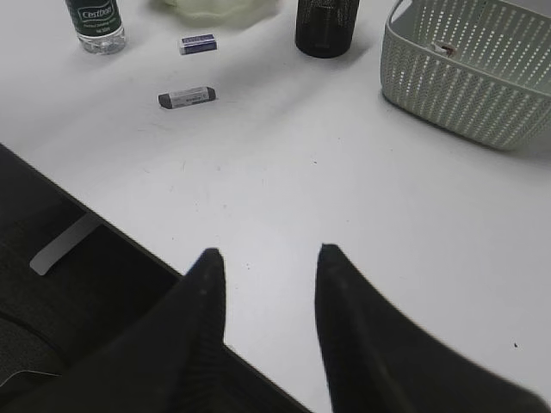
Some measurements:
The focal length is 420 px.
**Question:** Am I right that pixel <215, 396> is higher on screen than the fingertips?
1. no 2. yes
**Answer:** 1

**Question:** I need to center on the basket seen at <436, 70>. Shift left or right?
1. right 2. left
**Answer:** 1

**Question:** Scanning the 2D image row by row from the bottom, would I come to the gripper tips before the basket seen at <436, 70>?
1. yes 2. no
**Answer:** 1

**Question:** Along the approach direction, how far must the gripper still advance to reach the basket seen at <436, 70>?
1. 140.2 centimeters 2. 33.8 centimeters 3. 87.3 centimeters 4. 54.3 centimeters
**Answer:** 2

